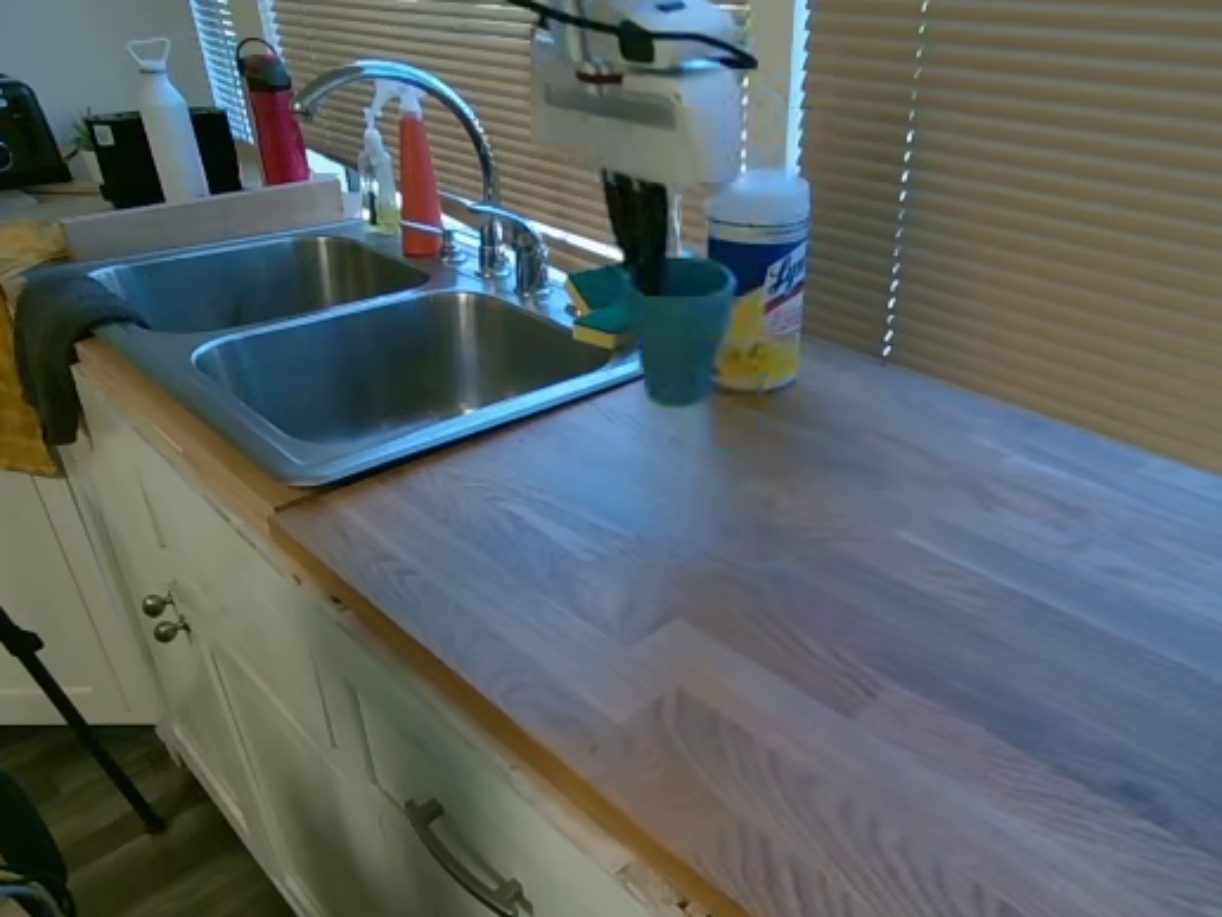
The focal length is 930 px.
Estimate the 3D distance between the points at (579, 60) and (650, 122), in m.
0.06
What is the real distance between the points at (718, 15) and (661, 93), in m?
0.06
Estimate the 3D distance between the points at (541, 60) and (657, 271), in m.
0.17
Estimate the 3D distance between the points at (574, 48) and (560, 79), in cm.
7.2
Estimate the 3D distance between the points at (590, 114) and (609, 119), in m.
0.02
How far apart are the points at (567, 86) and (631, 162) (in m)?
0.08
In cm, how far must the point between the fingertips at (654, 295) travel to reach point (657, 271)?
2.6
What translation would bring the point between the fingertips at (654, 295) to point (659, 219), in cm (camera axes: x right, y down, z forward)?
0.5, -4.2, -5.1
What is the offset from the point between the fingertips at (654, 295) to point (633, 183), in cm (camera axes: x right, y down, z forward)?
-1.3, -6.4, -6.2
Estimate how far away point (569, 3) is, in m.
0.58
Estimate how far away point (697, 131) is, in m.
0.57
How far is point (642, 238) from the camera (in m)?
0.69
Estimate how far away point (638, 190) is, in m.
0.67
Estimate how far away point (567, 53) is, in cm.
60.6
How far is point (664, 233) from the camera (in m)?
0.69
